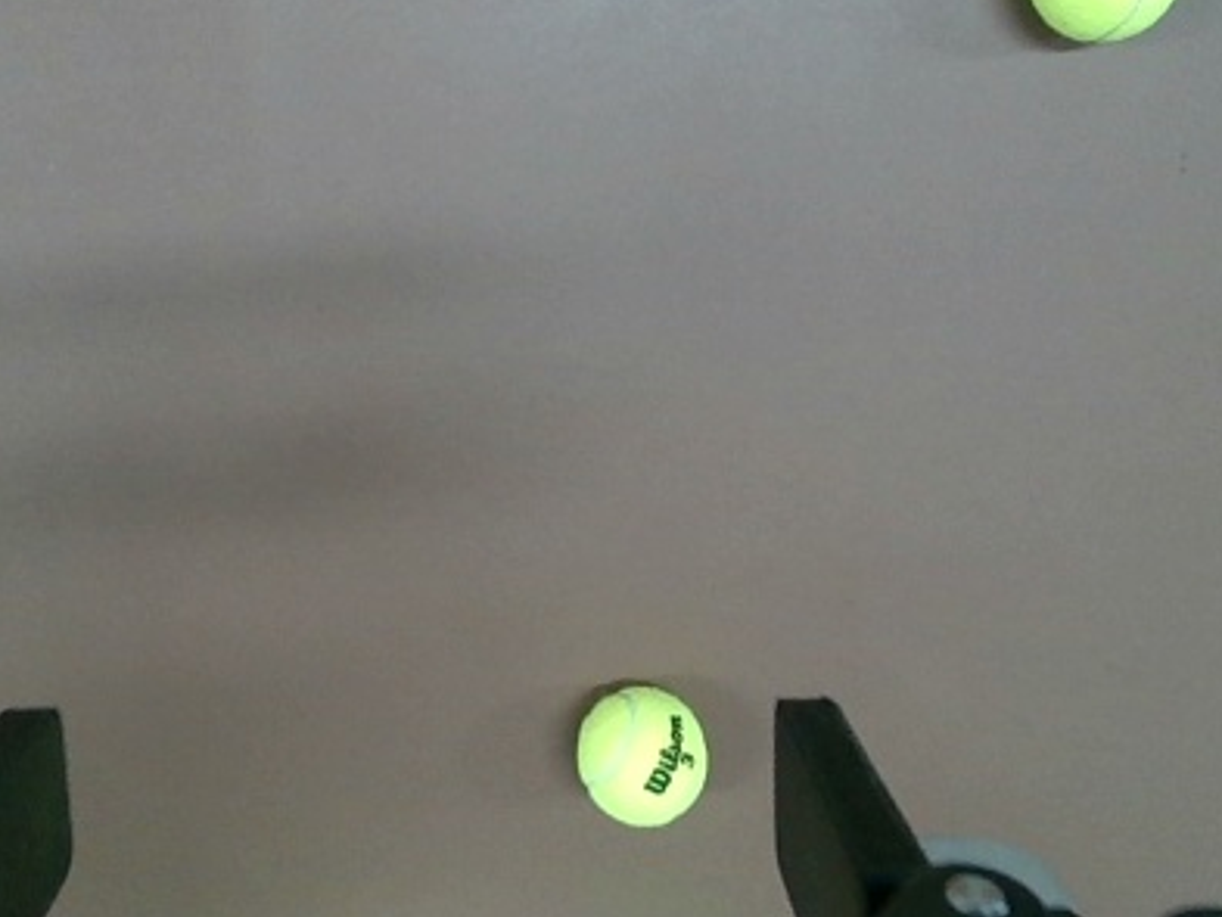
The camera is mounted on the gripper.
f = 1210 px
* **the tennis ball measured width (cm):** 6.6
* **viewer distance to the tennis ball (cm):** 60.2
